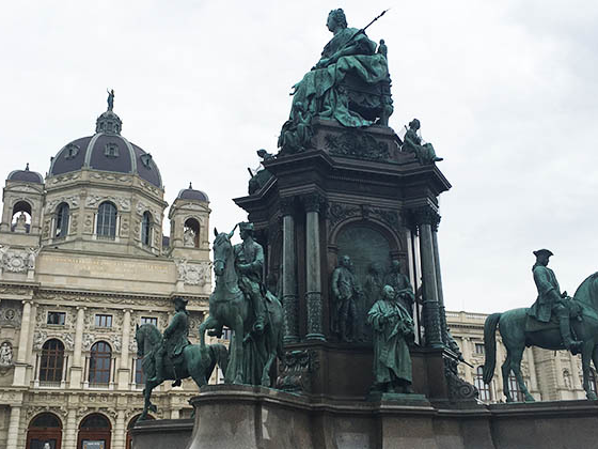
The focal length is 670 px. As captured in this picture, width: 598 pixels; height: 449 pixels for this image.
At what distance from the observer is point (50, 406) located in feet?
170

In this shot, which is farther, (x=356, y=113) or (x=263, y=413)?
(x=356, y=113)

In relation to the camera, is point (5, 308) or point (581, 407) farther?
point (5, 308)

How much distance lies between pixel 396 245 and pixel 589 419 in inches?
161

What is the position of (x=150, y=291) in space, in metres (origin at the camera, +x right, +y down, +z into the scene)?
(-12.89, 5.77, 57.43)

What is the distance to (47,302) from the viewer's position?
54.8 m

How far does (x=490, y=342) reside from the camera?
1193 centimetres

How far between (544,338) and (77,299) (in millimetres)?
49868

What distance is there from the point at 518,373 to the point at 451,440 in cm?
192

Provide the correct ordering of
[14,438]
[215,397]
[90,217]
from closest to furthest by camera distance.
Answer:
1. [215,397]
2. [14,438]
3. [90,217]

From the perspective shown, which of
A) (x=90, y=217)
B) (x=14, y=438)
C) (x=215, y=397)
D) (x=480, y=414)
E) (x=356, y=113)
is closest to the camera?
(x=215, y=397)

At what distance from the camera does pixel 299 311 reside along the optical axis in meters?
11.1

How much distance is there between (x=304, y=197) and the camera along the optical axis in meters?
11.4

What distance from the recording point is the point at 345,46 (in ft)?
43.9

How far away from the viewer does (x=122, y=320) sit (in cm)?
5630

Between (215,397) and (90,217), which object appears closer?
(215,397)

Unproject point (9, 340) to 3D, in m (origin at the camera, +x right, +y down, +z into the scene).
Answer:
(-23.03, 9.20, 52.54)

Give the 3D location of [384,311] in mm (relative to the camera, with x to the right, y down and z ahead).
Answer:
(1321, 1338, 10265)

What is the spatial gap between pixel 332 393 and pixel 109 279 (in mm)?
49463

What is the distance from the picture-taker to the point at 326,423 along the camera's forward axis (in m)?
9.83

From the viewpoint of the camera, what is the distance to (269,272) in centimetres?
1257

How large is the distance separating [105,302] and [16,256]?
318 inches

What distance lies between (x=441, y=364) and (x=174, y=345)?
5.34m
